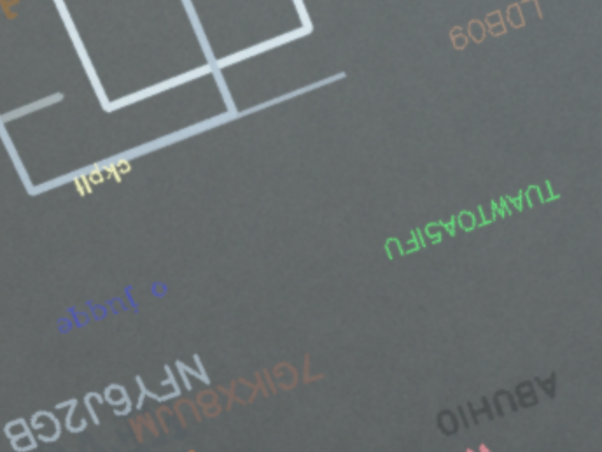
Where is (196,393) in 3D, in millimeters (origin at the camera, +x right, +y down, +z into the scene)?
(-17, 27, 168)

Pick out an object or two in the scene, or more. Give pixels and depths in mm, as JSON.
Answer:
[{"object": "book", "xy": [307, 296], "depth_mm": 163}]

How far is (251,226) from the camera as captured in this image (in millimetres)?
161

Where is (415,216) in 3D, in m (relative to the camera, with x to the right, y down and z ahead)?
(0.018, -0.002, 0.158)

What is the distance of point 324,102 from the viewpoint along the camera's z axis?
15.6 centimetres

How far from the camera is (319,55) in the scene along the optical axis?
0.506 ft

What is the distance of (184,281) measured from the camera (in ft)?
0.538

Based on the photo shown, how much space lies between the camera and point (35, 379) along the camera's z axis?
17.0 cm

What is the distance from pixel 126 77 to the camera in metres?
0.157

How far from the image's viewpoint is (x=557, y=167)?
15.5 cm

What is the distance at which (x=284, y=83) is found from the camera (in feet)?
0.510
